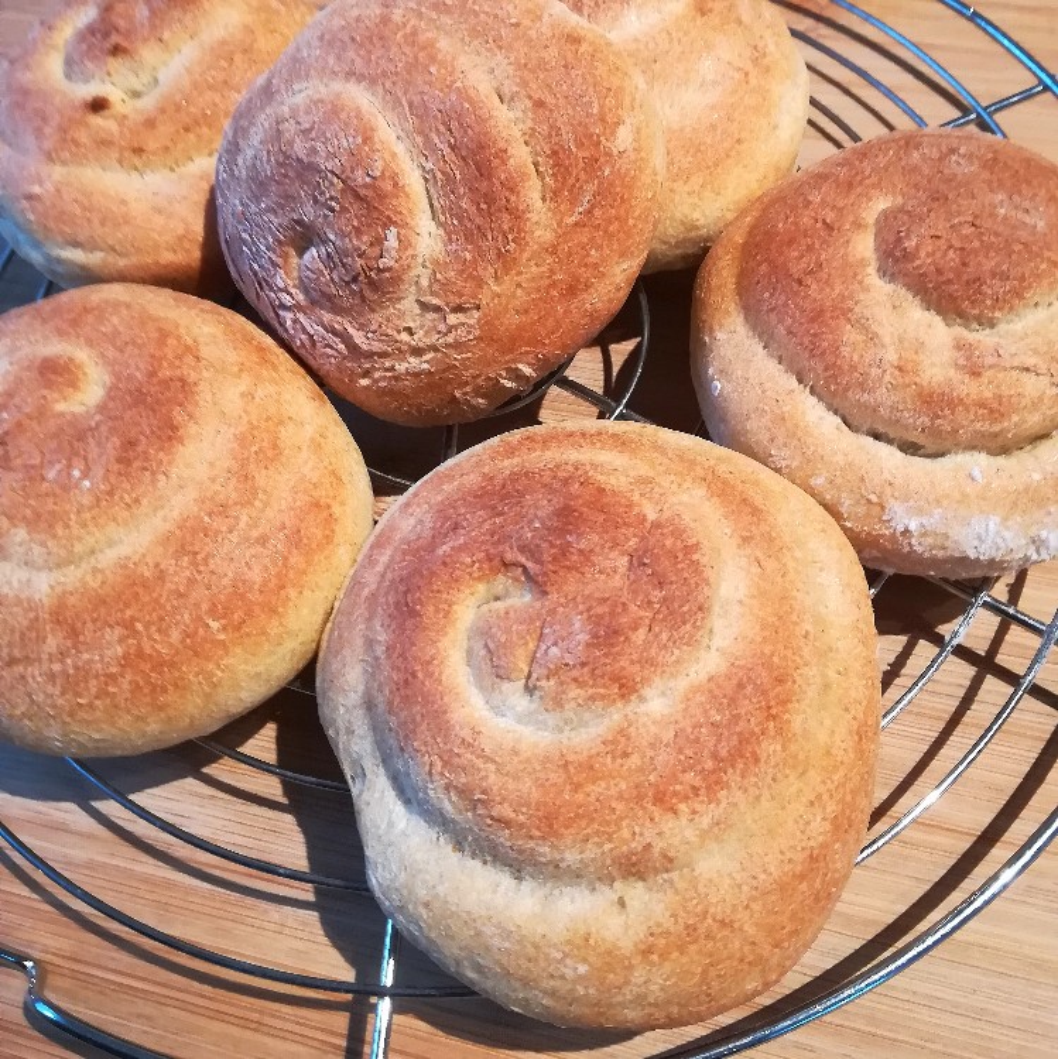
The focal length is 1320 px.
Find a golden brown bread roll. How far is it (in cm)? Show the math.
Pixel: (606, 720)
Opposite edges: (564, 428), (653, 1025)
Apparent size = √((653 − 564)² + (1025 − 428)²) = 604 px
Actual size ≈ 10.0 cm
Depth = focal length × actual size / apparent size = 1320 × 10.0 / 604 = 21.9 cm
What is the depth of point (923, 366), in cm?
24.2
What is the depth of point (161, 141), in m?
0.280
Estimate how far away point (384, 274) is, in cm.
25.0
